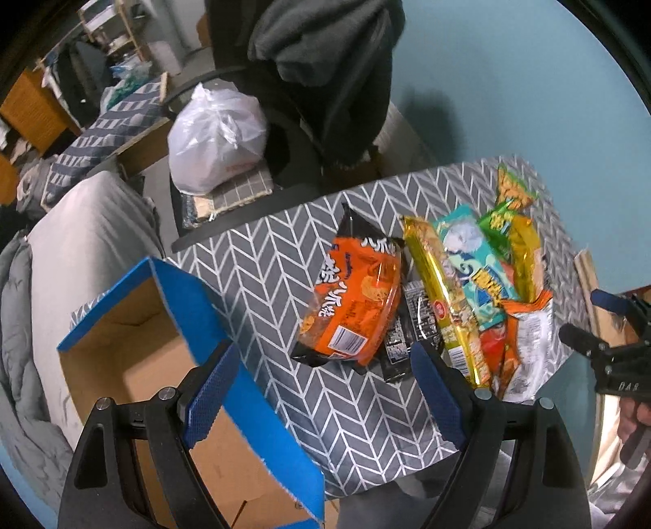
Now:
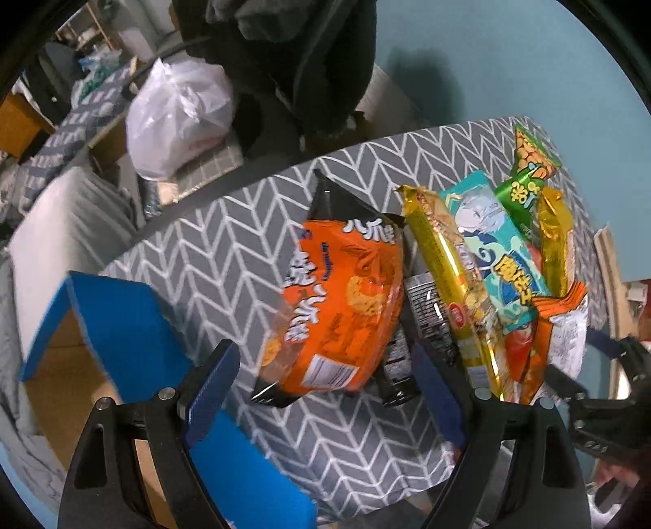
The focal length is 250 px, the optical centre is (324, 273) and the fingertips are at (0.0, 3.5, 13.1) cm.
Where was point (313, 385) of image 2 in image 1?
[336, 348]
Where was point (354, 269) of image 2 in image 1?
[367, 271]
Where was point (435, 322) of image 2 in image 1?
[424, 315]
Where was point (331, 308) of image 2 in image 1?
[350, 297]
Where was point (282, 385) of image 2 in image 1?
[313, 347]
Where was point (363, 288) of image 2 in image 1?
[372, 284]
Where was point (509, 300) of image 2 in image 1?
[483, 302]
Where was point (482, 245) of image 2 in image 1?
[463, 261]
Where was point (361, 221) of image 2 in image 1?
[372, 239]
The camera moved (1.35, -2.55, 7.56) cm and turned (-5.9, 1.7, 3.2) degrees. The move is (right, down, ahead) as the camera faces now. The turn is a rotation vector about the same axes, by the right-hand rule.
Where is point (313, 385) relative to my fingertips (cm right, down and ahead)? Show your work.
Same point in image 1: (336, 348)
Lens distortion: too large to triangulate
Estimated depth ≈ 14.2 cm
Right of the camera ≈ -0.6 cm
Down from the camera ≈ 6.8 cm
From the fingertips = (right, down, depth) − fingertips = (-0.6, 6.8, 14.2) − (0.0, 3.5, 13.1) = (-0.6, 3.3, 1.1) cm
Between the fingers? no
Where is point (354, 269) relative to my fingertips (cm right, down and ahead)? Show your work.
Same point in image 1: (367, 271)
Lens distortion: small
Corrected for the turn = (367, 271) rotated by (5.9, -1.7, -3.2) degrees = (359, 243)
Shift in y = 243 − 269 = -26 px
Pixels from centre = 243 − 273 = -30 px
Depth = (focal length × move down − pixels from centre × move ahead) / shift = (250 × (-2.55) − (-30) × 7.56) / (-26) = (-637.5 − (-226.8)) / (-26) = -410.7 / (-26) = 15.8 cm
Right of the camera = (x − centre x) × depth / focal length = (354 − 324) × 15.8 / 250 = 1.9 cm
Down from the camera = (y − centre y) × depth / focal length = (269 − 273) × 15.8 / 250 = -0.3 cm
From the fingertips = (right, down, depth) − fingertips = (1.9, -0.3, 15.8) − (0.0, 3.5, 13.1) = (1.9, -3.8, 2.7) cm
Between the fingers? no
